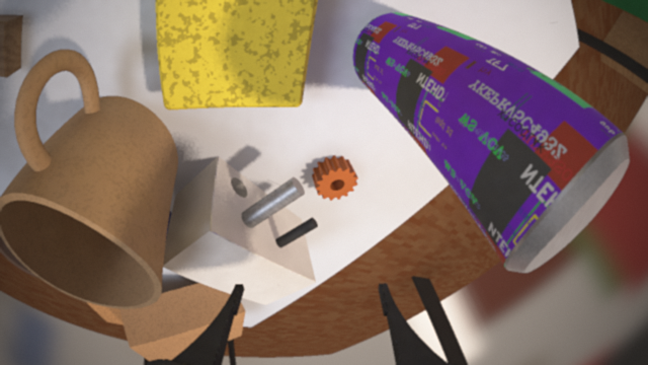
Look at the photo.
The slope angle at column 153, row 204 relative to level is 87°.
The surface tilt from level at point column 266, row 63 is 0°.
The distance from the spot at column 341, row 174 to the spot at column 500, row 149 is 13 centimetres.
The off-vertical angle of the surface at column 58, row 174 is 3°.
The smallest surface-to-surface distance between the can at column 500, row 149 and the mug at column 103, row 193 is 11 centimetres.
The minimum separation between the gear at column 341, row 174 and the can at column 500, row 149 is 5 centimetres.
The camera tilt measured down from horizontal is 45°.
